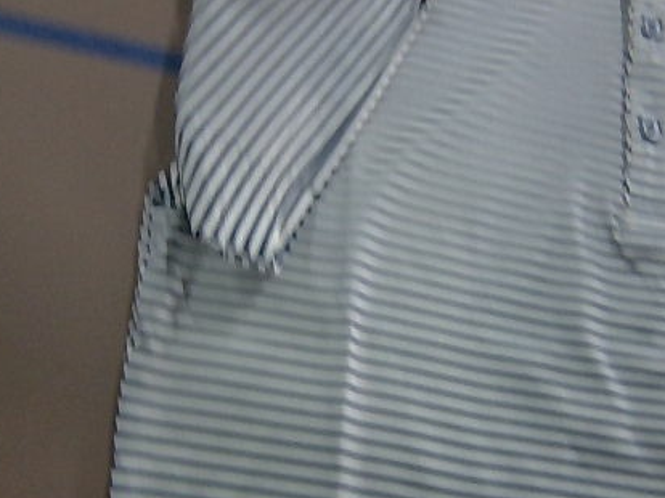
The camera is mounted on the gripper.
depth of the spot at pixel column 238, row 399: 0.299 m
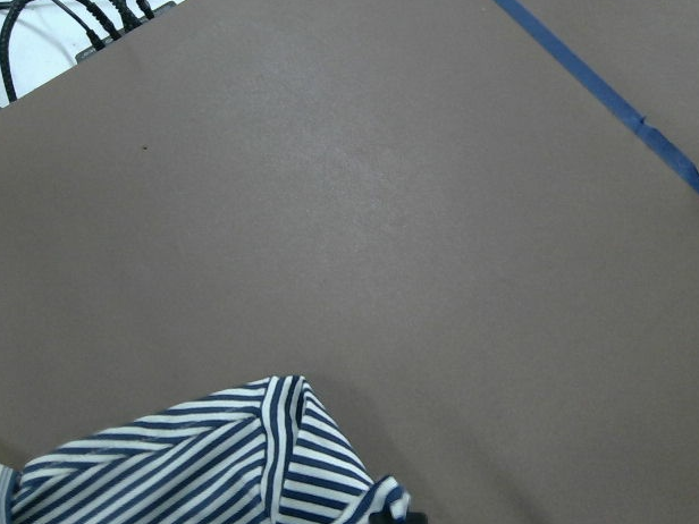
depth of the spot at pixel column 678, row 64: 0.275 m
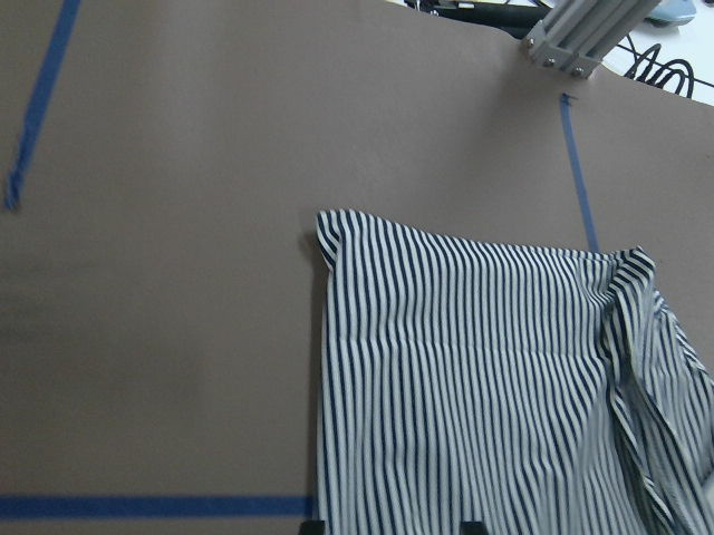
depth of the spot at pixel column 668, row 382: 0.381 m
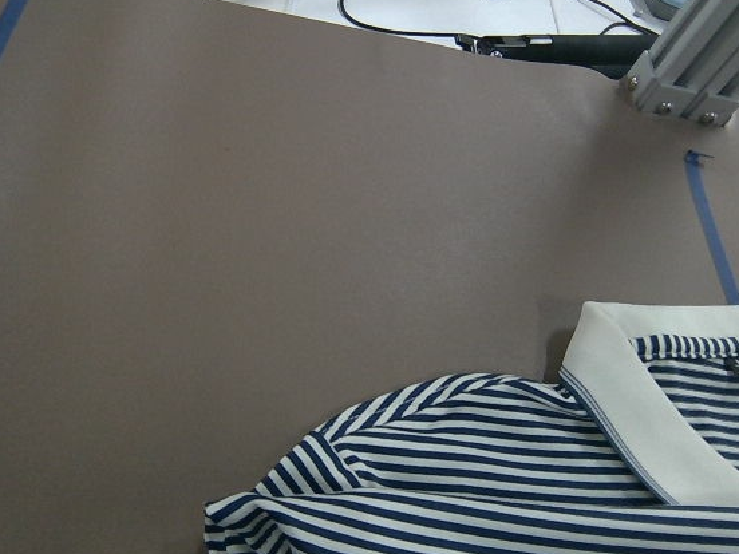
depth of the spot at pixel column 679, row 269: 0.345 m
